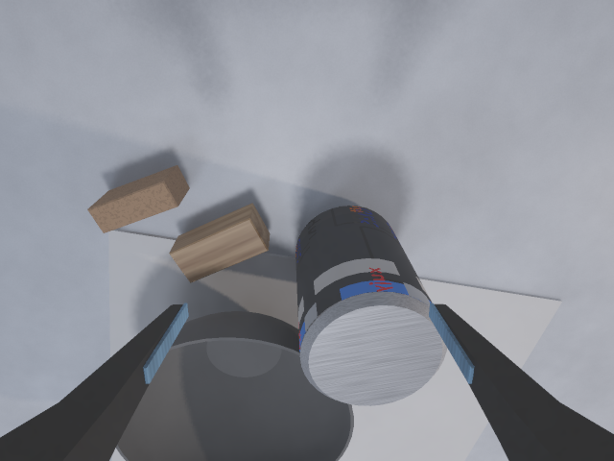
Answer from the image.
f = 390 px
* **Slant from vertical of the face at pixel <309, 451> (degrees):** 16
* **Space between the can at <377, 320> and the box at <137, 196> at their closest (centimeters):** 8.2
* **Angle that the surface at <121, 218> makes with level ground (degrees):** 0
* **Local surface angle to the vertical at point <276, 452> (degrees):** 24
